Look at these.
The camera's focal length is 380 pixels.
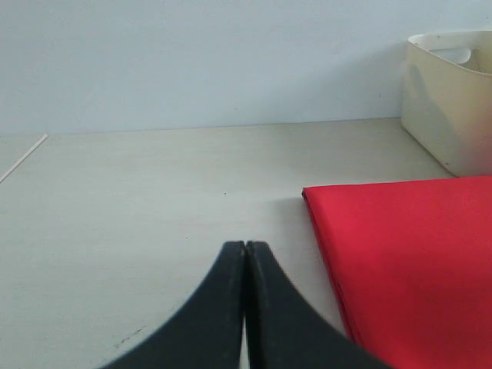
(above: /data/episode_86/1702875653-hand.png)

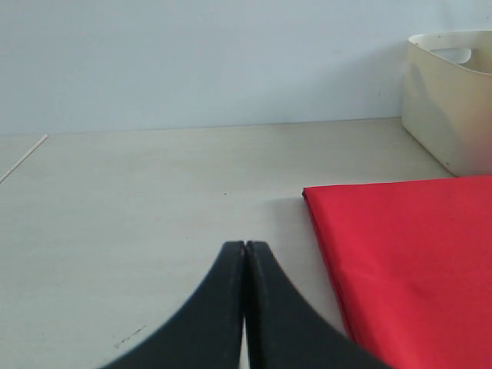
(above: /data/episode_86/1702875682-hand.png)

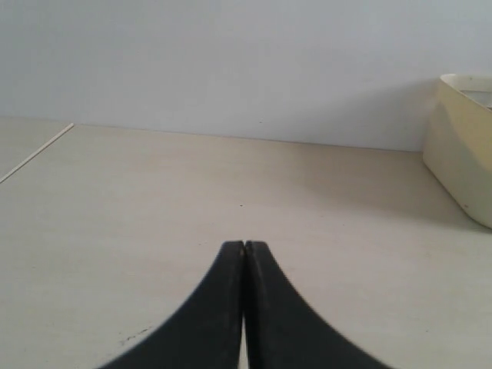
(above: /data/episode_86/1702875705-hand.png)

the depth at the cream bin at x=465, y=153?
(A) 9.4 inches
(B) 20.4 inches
(B) 20.4 inches
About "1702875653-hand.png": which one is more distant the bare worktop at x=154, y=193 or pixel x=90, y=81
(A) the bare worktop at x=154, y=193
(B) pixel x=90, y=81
(B) pixel x=90, y=81
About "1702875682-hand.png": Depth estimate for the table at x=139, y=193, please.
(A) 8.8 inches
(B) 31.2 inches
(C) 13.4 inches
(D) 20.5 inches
(D) 20.5 inches
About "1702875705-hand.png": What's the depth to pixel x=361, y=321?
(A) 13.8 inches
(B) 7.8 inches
(A) 13.8 inches
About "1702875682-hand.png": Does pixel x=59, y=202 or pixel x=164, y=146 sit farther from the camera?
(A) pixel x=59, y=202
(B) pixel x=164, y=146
(B) pixel x=164, y=146
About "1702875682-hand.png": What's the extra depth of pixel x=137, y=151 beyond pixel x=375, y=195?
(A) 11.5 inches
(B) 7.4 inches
(B) 7.4 inches
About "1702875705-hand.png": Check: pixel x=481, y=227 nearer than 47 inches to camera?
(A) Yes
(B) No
(A) Yes
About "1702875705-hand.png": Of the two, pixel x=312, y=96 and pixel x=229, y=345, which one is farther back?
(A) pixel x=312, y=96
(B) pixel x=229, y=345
(A) pixel x=312, y=96
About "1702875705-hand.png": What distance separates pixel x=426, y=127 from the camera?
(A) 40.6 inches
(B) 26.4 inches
(B) 26.4 inches
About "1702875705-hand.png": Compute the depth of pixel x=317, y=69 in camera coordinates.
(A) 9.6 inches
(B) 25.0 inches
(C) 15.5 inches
(B) 25.0 inches
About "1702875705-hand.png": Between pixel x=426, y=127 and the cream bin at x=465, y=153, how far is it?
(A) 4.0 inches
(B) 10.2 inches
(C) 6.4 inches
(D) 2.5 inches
(C) 6.4 inches
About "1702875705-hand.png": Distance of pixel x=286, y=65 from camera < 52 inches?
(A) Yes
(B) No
(A) Yes
